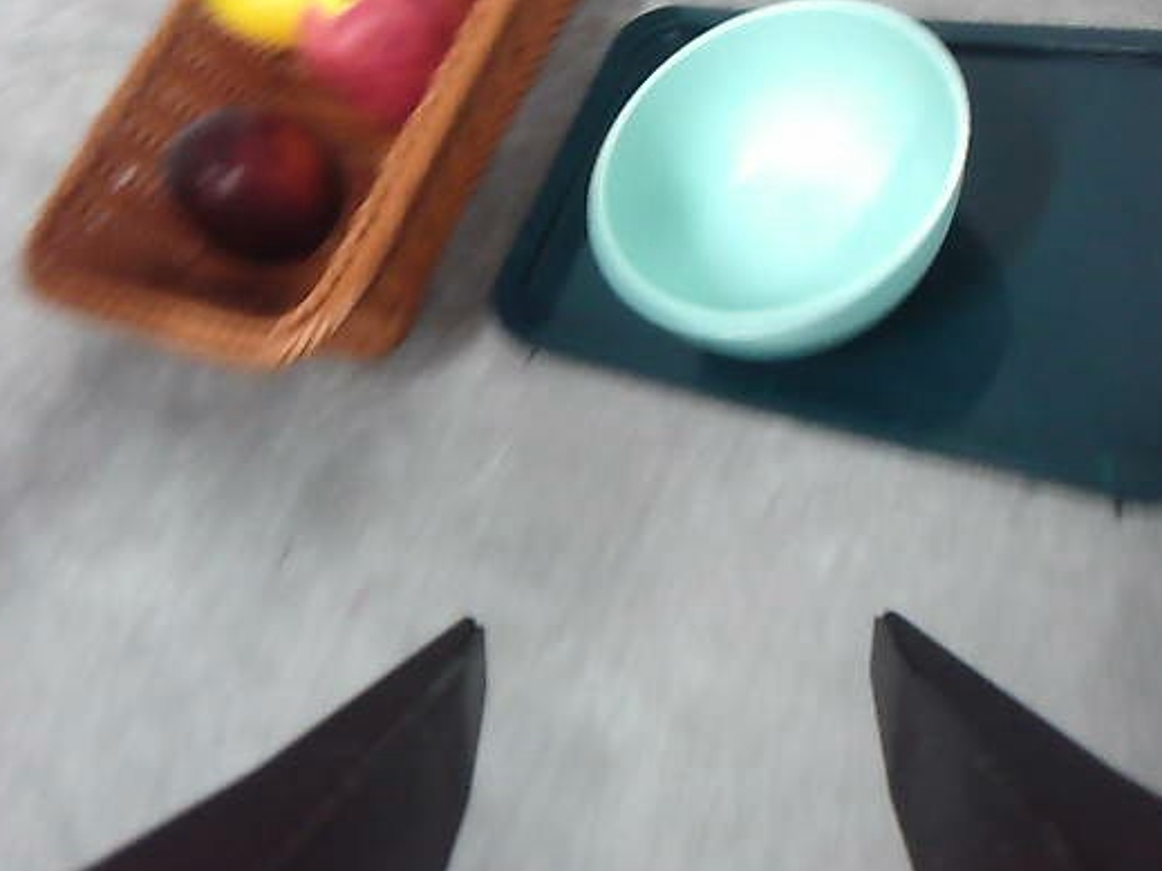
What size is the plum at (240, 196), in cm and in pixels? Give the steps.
Actual size ≈ 6.4 cm
Edge pixels: (203, 234), (309, 128)
Apparent size = √((309 − 203)² + (234 − 128)²) = 150 px
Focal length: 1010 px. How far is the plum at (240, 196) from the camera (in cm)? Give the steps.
Distance = focal length × actual size ÷ apparent size = 1010 × 6.4 ÷ 150 = 43.1 cm
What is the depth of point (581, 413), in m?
0.380
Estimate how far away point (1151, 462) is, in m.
0.291
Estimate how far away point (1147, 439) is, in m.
0.296
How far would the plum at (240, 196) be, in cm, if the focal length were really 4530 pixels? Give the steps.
Distance = focal length × actual size ÷ apparent size = 4530 × 6.4 ÷ 150 = 193.3 cm
